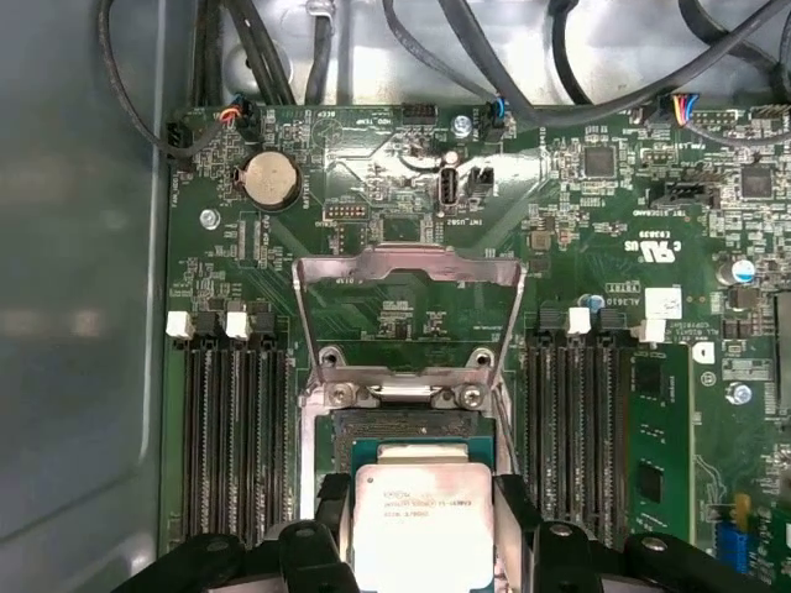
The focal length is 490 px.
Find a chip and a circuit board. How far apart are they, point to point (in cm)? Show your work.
Chip: at (600, 157), depth ≈ 18.2 cm
Circuit board: at (627, 216), depth ≈ 18.1 cm
Gap across the image ≈ 2.4 cm
Depth gap = 18.2 − 18.1 = 0.1 cm
Total distance = √(gap across the image² + depth gap²) = √(2.4² + 0.1²) = 2.4 cm
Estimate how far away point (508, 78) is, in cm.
15.2
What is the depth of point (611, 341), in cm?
16.8
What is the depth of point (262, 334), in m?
0.172
